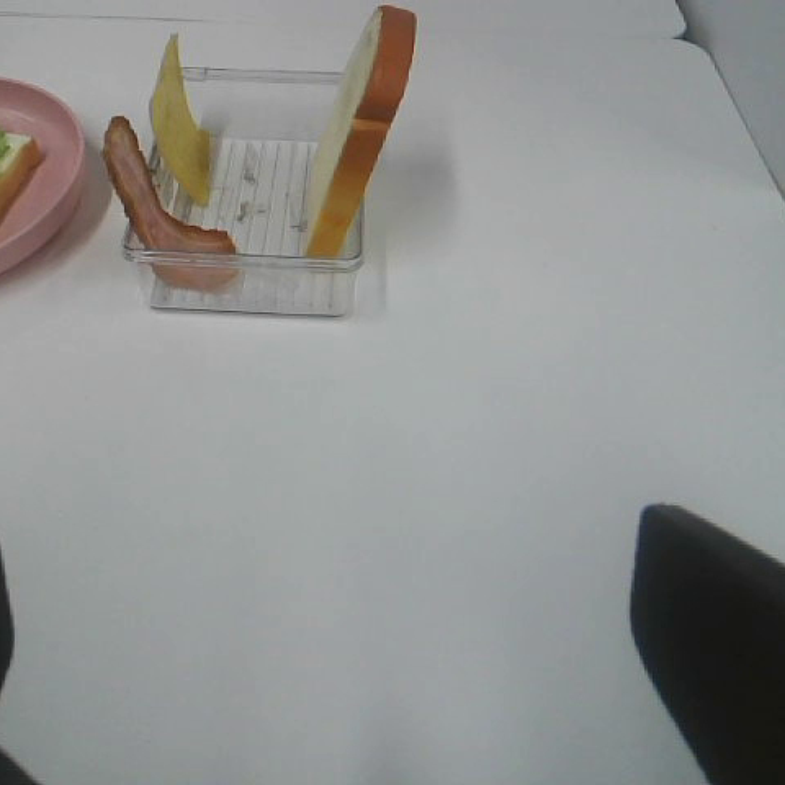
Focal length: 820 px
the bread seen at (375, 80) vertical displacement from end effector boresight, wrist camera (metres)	0.06 up
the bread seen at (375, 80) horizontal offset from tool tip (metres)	0.04 right
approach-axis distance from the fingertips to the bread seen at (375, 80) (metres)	0.34
